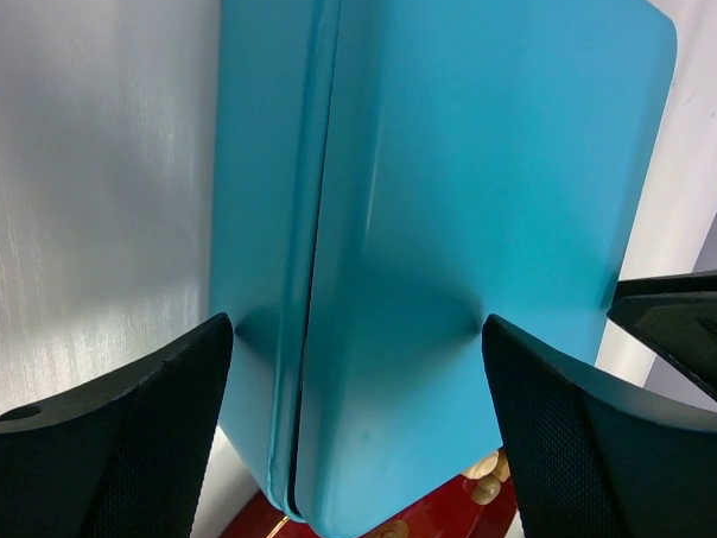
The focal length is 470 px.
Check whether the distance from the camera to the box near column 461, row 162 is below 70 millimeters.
No.

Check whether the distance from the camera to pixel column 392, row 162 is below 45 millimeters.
No.

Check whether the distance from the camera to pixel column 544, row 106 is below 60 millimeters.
No.

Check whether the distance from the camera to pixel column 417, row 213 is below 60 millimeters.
No.

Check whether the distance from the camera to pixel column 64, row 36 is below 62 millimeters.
No.

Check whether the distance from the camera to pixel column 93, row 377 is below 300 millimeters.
Yes.

